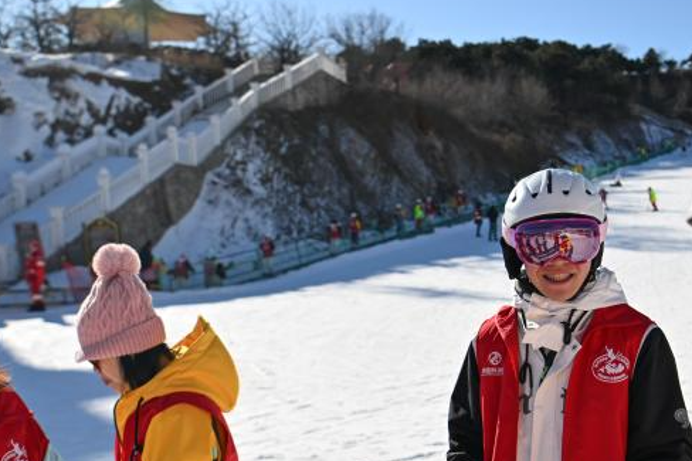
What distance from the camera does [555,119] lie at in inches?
2668

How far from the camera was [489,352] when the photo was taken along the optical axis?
2.76 metres

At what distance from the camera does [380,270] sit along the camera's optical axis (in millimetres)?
22329

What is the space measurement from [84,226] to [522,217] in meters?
24.4

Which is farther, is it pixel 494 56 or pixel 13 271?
pixel 494 56

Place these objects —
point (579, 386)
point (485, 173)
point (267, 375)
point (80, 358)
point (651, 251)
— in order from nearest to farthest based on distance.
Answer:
1. point (579, 386)
2. point (80, 358)
3. point (267, 375)
4. point (651, 251)
5. point (485, 173)

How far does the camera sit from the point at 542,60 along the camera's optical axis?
244 ft

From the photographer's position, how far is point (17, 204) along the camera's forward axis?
2728 centimetres

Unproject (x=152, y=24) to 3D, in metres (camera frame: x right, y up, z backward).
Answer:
(-12.29, 13.25, -56.48)

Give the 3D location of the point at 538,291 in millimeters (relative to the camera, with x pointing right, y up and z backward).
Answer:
(695, -218, -2820)

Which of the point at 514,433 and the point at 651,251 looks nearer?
the point at 514,433

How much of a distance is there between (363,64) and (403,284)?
38.6 meters

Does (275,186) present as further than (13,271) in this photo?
Yes

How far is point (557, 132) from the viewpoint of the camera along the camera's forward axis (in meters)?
65.5

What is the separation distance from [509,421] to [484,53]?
70627 millimetres

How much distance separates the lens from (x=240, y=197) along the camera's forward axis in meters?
32.2

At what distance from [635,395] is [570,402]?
0.72 ft

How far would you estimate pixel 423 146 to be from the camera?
144 ft

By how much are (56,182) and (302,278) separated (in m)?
11.5

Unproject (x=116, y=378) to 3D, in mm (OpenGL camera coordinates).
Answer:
(-799, -529, -2953)

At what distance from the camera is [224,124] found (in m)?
33.3

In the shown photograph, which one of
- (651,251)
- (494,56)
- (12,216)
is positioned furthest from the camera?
(494,56)

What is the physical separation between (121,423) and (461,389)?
1.21 metres
